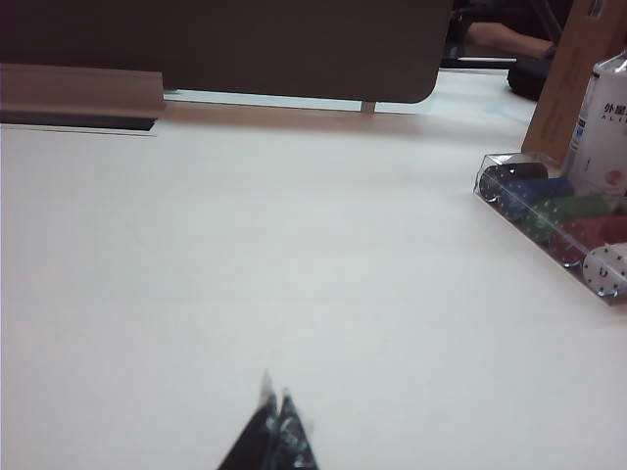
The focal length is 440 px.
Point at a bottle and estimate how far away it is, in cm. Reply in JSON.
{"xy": [606, 121], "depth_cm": 43.5}
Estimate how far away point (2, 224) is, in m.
0.394
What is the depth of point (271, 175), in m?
0.520
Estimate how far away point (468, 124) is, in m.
0.740
